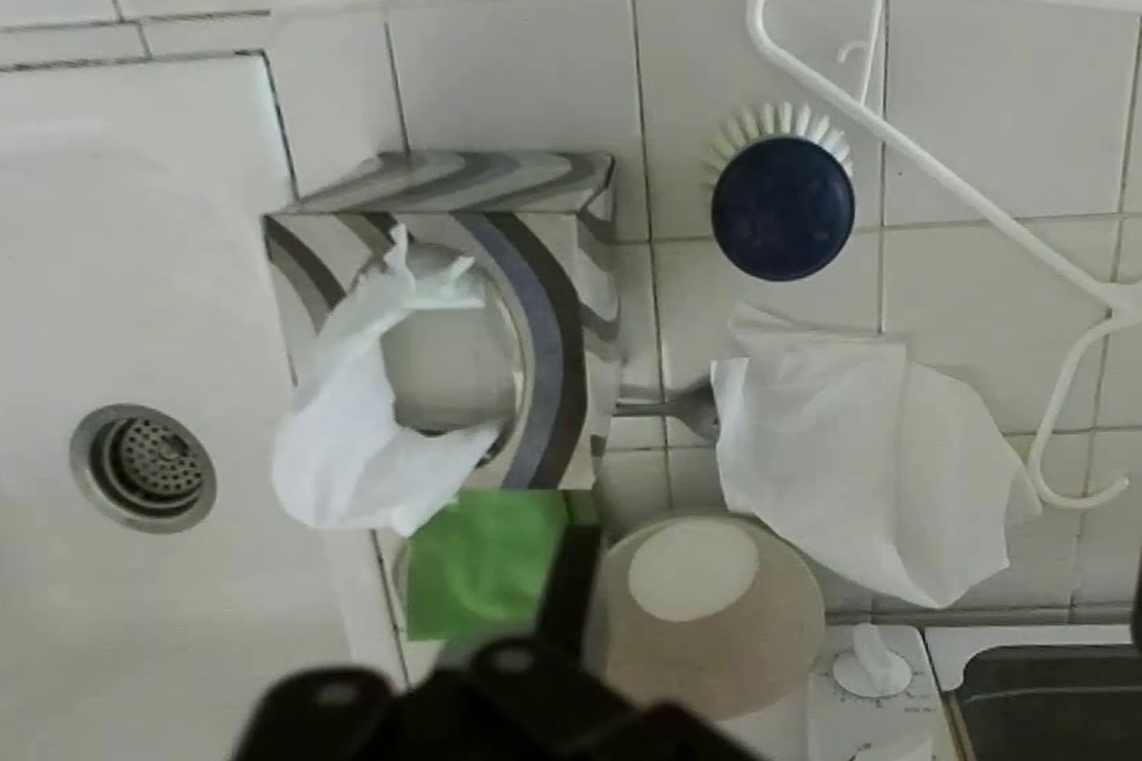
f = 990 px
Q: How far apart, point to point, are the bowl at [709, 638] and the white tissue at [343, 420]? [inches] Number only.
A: 12
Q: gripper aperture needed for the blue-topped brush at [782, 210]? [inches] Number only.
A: 2
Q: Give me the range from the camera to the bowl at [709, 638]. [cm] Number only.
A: 55
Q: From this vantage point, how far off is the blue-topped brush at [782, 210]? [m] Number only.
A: 0.40
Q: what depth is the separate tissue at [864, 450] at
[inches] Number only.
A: 20
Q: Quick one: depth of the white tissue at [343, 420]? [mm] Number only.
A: 306
